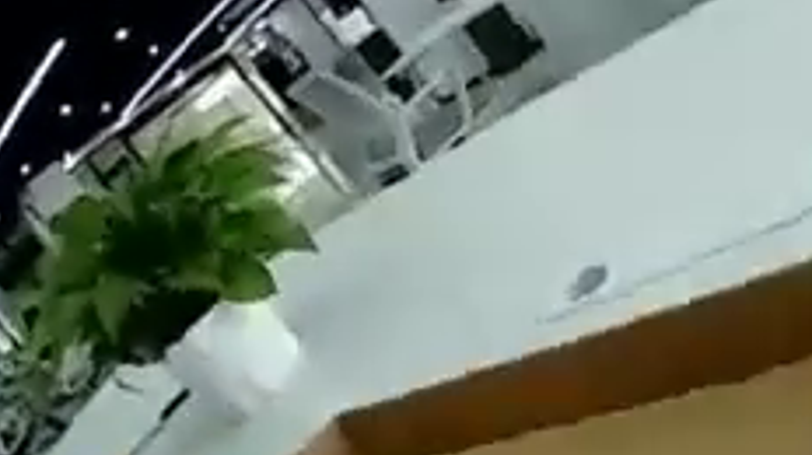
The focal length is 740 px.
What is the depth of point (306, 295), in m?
0.98
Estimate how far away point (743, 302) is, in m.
0.28
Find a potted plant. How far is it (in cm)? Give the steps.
Pixel: (155, 267)
Opposite edges: (153, 359), (219, 127)
Size in pixels = √((219 - 153)² + (359 - 127)²) = 241 px
Physical size ≈ 26.2 cm
Distance from the camera = focal length · physical size / size in pixels = 740 · 26.2 / 241 = 80.4 cm
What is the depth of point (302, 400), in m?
0.70
